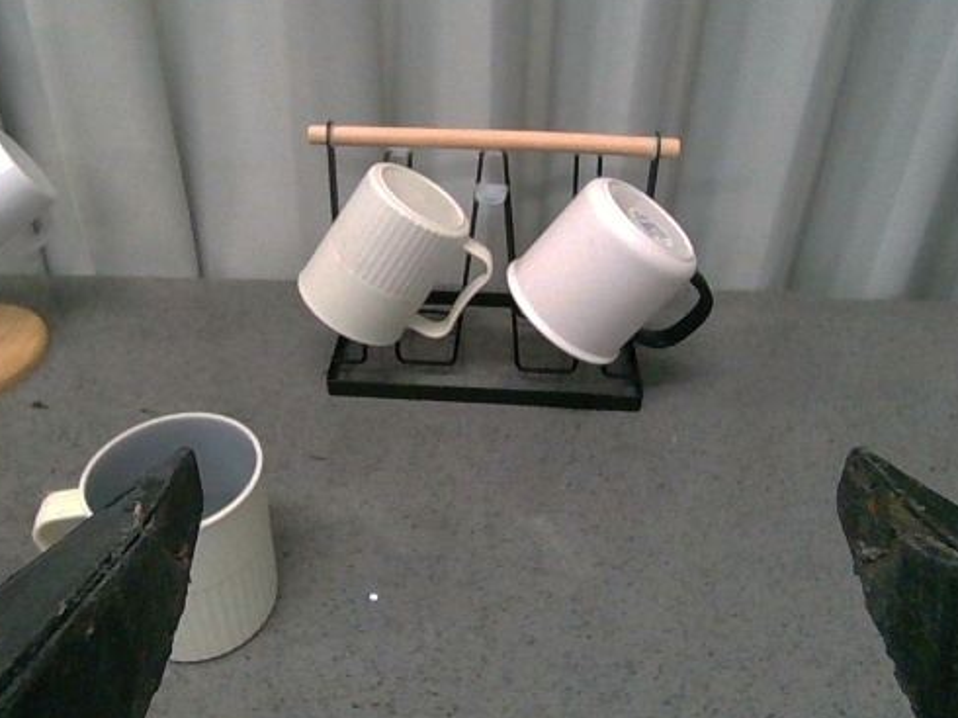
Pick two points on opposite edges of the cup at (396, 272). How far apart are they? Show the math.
Actual size ~ 11.5 cm
Opposite edges: (352, 337), (449, 195)
Size in the image = sqrt((449 - 352)**2 + (337 - 195)**2) = 172 px
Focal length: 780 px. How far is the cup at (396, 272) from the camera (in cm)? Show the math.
Depth = focal length * actual size / size in the image = 780 * 11.5 / 172 = 52.2 cm
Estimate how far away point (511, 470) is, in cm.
50.1
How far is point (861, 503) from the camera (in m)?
0.094
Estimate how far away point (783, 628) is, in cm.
40.0
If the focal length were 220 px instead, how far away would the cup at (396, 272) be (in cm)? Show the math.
Depth = focal length * actual size / size in the image = 220 * 11.5 / 172 = 14.7 cm
